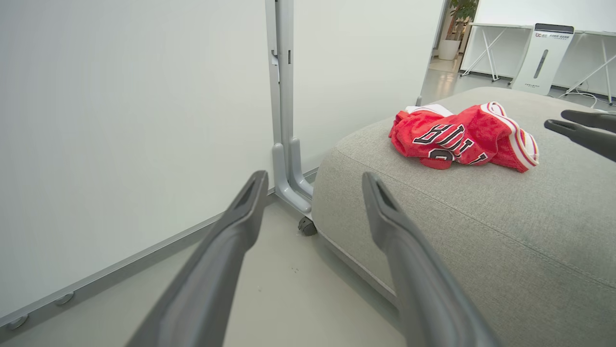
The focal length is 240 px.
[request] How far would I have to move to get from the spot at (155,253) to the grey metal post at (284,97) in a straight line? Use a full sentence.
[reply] A string stretched from the spot at (155,253) to the grey metal post at (284,97) would measure 21.5 inches.
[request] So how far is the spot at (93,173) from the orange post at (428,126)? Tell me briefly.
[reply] There isn't an orange post in this view.
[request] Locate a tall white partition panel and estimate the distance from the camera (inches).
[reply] (121,121), 16.5 inches
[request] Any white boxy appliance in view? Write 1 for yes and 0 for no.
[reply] 1
